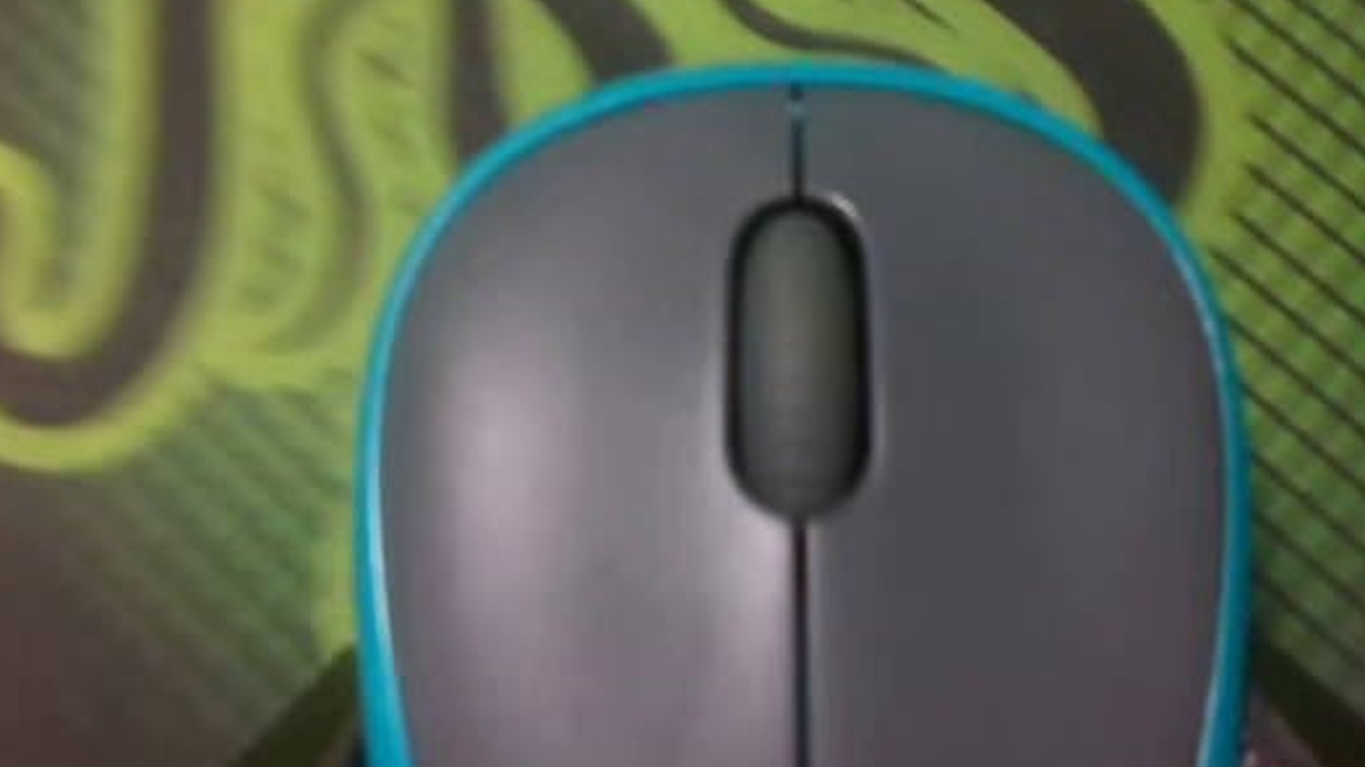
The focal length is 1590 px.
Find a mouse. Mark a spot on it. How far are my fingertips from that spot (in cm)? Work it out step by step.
Where the fingertips would meet: pixel (766, 697), depth ≈ 12.0 cm
Mouse: pixel (807, 536), depth ≈ 9.8 cm
Forward = object depth - fingertip depth = 9.8 - 12.0 = -2.2 cm
Right of the fingertips ≈ 0.2 cm
Down from the fingertips ≈ -1.5 cm
Total distance = sqrt(forward^2 + right^2 + down^2) = sqrt((-2.2)^2 + 0.2^2 + (-1.5)^2) = 2.7 cm
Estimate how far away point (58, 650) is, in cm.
13.9
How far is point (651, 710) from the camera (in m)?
0.098
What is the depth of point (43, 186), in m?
0.146
